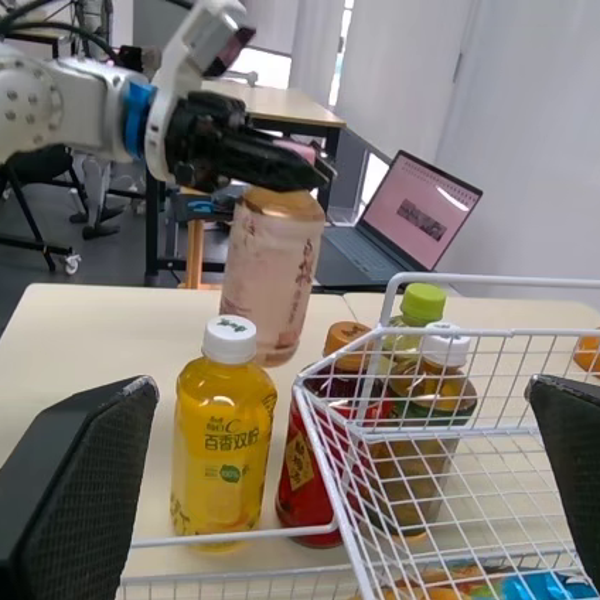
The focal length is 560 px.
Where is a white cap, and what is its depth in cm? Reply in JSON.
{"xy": [231, 336], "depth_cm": 30.4}
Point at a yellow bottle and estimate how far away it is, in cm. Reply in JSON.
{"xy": [224, 395], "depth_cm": 31.4}
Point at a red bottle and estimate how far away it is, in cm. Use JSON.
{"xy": [303, 503], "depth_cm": 36.1}
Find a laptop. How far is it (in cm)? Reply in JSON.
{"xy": [419, 208], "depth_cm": 112.9}
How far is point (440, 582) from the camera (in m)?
0.263
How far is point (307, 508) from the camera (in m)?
0.361
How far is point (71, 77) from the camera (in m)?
0.343
